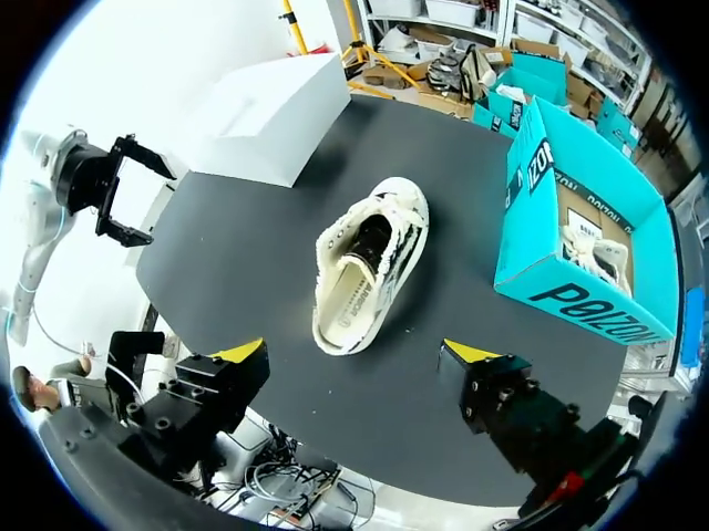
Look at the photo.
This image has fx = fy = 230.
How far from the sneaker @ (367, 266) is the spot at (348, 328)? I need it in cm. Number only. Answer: 8.9
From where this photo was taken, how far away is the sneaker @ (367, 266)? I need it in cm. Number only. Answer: 25.2
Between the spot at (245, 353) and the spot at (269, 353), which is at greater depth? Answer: spot at (269, 353)
